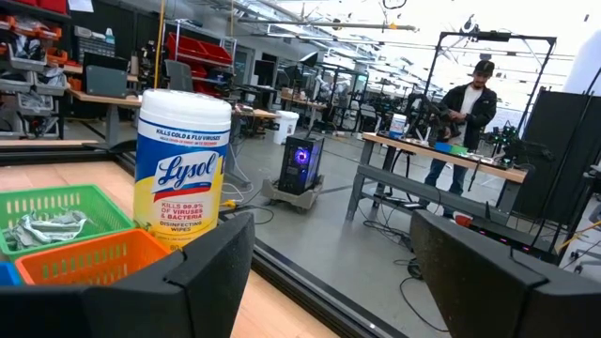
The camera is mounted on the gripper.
**Is the gripper more to the left than the tub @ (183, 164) is?**
no

**how far ahead along the gripper direction is the tub
(in millimeters)**
around 223 mm

